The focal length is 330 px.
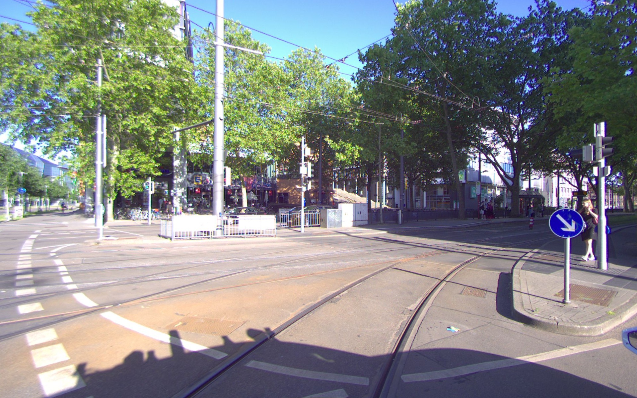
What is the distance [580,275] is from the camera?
6617mm

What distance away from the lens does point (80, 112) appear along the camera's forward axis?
25.4m

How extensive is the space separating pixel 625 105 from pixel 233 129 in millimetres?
25268

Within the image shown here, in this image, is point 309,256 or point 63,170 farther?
point 63,170

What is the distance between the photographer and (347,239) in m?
13.0

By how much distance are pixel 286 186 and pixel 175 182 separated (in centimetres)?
2857

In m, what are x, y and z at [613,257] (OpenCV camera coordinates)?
(8.03, 1.48, 8.98)

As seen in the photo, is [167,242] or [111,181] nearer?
[167,242]

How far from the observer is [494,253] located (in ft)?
31.3

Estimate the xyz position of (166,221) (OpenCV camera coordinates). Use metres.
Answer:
(-6.35, 0.78, 13.44)

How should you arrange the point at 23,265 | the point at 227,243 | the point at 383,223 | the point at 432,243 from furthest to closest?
the point at 383,223 > the point at 432,243 > the point at 227,243 > the point at 23,265

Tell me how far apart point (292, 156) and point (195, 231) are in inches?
898

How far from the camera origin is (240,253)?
369 inches

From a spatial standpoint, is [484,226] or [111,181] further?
[111,181]

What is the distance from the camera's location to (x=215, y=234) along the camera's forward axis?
1389 cm

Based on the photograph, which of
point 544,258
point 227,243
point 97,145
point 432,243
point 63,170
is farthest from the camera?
point 63,170

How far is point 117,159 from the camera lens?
24.7m

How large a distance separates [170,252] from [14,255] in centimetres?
388

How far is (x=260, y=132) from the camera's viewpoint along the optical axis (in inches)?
1176

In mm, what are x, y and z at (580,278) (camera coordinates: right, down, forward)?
(4763, 1358, 5986)

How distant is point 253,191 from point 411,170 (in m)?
29.6

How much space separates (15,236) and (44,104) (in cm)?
1772

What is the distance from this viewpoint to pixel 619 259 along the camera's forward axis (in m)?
8.71
